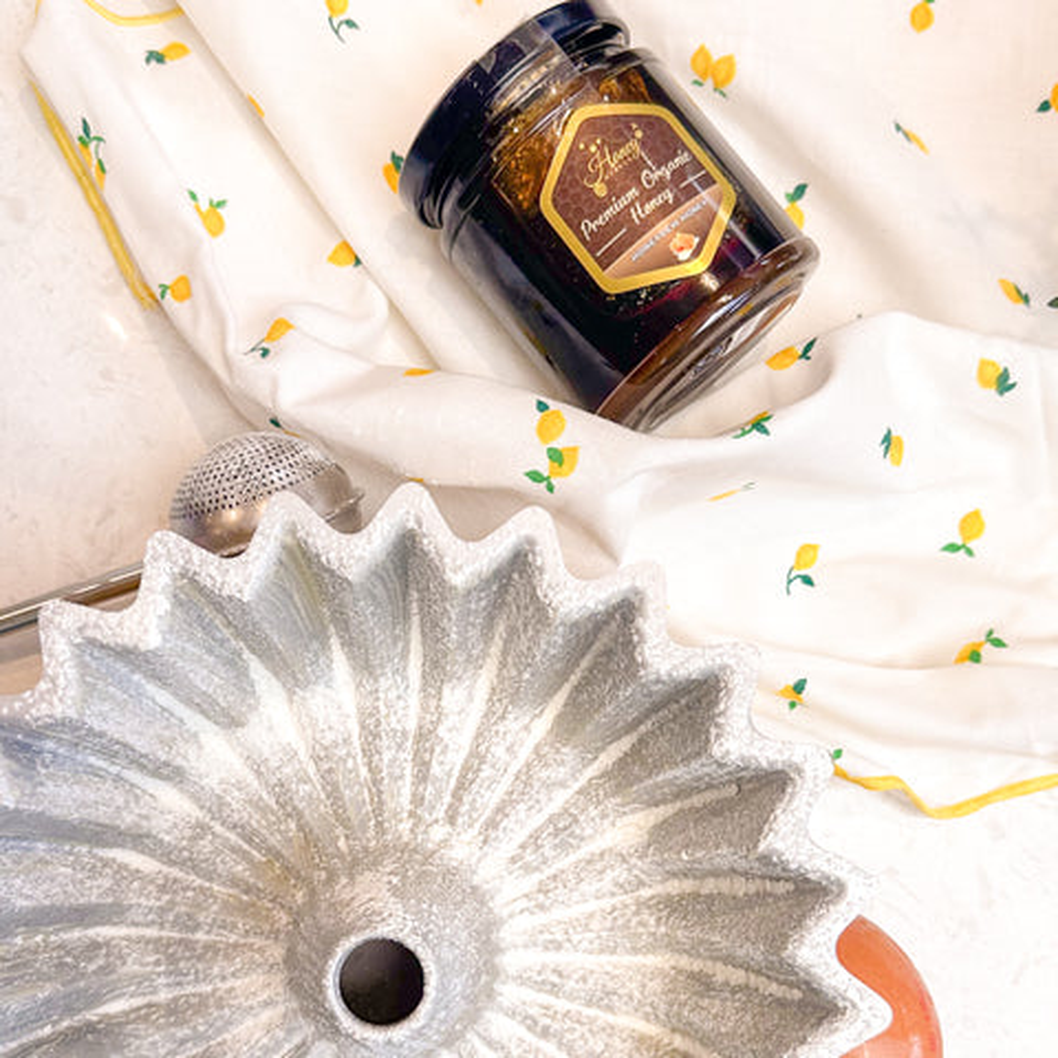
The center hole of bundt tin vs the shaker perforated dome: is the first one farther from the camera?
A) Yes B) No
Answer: B)
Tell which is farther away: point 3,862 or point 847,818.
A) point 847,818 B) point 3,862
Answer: A)
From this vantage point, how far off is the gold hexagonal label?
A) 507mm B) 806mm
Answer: A)
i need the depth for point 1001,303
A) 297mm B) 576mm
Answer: B)
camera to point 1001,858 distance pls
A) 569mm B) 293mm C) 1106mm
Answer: A)
